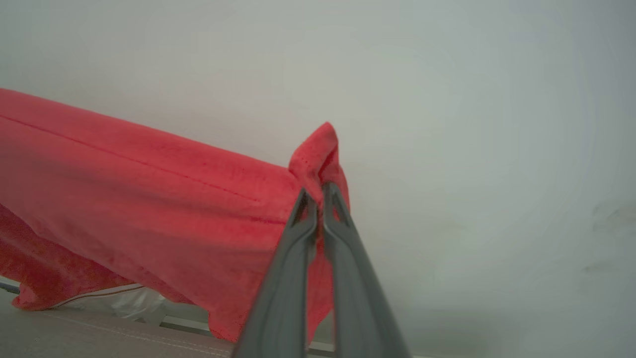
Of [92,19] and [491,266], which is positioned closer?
[92,19]

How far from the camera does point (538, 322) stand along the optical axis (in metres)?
0.358

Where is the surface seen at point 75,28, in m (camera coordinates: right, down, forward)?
(-0.239, -0.146, 0.226)

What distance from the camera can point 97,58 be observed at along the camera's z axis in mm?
237

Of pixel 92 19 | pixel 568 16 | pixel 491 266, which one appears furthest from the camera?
pixel 491 266

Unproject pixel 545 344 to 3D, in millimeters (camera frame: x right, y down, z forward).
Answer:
(382, 280, 379)

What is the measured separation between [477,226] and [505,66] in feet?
0.589

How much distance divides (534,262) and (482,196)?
0.136 meters

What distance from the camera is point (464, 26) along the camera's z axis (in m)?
0.196

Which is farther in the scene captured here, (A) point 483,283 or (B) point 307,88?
(A) point 483,283

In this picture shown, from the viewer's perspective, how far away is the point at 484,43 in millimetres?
200

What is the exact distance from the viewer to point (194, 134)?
267 mm

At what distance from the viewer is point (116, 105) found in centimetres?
26.0

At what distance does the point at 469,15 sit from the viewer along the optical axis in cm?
19.2

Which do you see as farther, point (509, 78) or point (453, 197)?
point (453, 197)

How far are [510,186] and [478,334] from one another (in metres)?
0.282

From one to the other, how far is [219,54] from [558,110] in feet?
1.056

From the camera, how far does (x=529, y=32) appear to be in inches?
7.57

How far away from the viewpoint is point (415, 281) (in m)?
0.343

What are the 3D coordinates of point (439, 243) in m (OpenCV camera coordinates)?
(0.156, 0.085, 0.307)

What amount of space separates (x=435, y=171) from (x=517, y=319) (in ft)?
1.007

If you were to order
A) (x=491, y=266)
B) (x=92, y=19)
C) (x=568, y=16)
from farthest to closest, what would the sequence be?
(x=491, y=266), (x=92, y=19), (x=568, y=16)

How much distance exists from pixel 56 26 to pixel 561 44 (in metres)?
0.470
